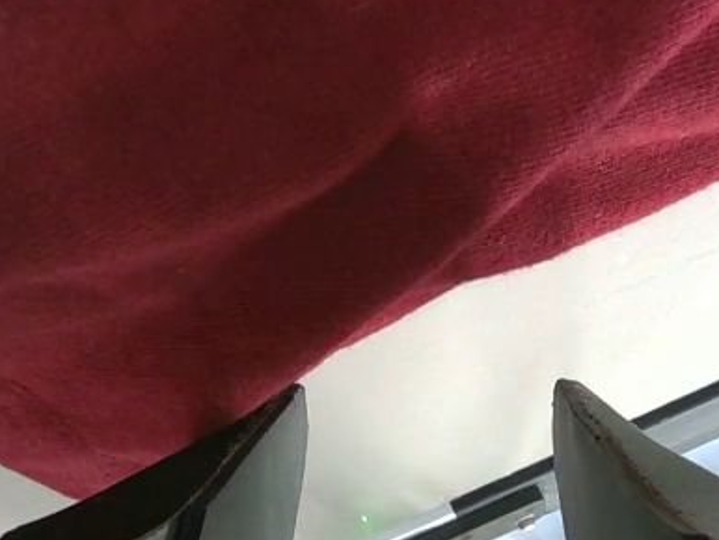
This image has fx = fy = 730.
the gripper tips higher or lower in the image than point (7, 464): higher
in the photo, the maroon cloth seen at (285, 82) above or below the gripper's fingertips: above
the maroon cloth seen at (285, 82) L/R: left
